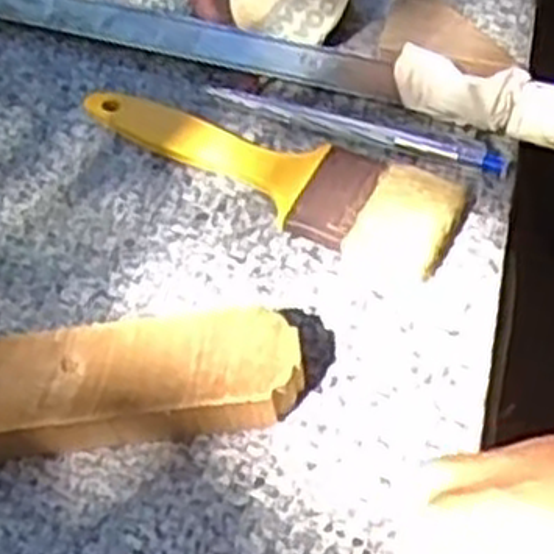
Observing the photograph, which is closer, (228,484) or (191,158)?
(228,484)

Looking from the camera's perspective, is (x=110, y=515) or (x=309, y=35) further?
(x=309, y=35)

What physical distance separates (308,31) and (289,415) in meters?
0.189

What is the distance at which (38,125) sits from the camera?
50.5 cm

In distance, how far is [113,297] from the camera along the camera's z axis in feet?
1.493

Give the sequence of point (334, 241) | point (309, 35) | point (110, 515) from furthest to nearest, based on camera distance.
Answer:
1. point (309, 35)
2. point (334, 241)
3. point (110, 515)

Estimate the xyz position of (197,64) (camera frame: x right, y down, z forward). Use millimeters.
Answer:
(-37, -98, 508)

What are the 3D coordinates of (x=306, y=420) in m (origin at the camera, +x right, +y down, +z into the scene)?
(0.011, 0.053, 0.416)

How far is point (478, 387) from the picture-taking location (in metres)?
0.416

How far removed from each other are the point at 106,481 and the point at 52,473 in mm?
21

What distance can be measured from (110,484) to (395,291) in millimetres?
131

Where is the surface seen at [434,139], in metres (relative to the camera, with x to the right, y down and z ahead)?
(0.068, -0.059, 0.468)

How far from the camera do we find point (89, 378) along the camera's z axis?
0.405m

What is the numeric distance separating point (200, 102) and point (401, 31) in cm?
9.8

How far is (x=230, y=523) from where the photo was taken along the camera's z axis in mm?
399

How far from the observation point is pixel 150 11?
536mm

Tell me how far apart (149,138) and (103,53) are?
0.213 feet

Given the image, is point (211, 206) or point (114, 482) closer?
point (114, 482)

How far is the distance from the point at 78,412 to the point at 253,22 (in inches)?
8.67

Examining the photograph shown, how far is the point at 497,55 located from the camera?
48.1cm

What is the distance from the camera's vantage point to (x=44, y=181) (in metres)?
0.488

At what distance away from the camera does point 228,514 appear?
40.1 centimetres

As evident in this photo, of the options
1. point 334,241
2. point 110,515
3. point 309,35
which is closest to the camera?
point 110,515
